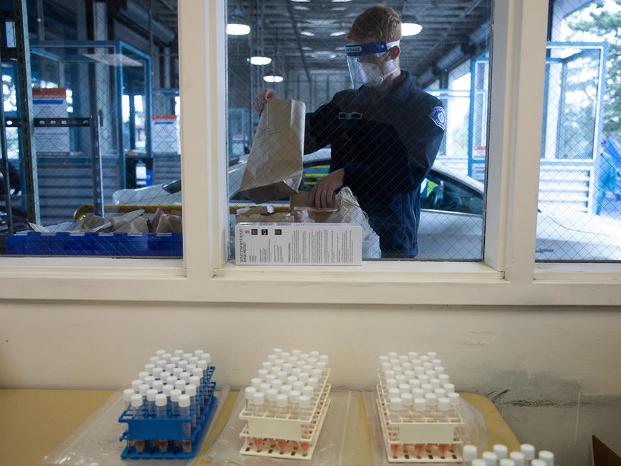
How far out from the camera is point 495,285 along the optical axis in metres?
1.16

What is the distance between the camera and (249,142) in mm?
1445

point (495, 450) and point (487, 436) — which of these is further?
point (487, 436)

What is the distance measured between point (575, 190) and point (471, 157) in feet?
1.57

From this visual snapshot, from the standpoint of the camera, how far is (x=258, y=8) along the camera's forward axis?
1455 mm

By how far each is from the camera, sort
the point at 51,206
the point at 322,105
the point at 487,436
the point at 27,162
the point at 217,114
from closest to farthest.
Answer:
1. the point at 487,436
2. the point at 217,114
3. the point at 322,105
4. the point at 27,162
5. the point at 51,206

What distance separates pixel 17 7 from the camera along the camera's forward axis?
215 centimetres

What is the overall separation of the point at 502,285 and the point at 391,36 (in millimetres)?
809

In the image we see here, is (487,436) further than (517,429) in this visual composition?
No

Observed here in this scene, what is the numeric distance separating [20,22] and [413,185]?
1.97 meters

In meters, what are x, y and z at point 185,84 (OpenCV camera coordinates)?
(-0.30, -0.36, 1.14)

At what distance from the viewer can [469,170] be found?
4.65 ft

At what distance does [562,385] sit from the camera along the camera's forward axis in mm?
1225

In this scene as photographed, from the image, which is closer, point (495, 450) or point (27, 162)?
point (495, 450)

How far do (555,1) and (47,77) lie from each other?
3.36m

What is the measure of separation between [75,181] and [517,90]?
300 cm

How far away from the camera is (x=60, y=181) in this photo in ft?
10.8

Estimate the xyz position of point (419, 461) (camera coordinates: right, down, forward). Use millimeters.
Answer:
(209, 436, 884)

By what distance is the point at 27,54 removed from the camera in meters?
2.23

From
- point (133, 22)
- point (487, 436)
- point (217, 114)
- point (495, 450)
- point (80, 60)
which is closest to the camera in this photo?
point (495, 450)

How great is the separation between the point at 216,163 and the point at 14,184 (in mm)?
2719

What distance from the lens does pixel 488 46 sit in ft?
4.21

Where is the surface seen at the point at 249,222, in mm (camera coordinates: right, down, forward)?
(-174, -30, 1333)
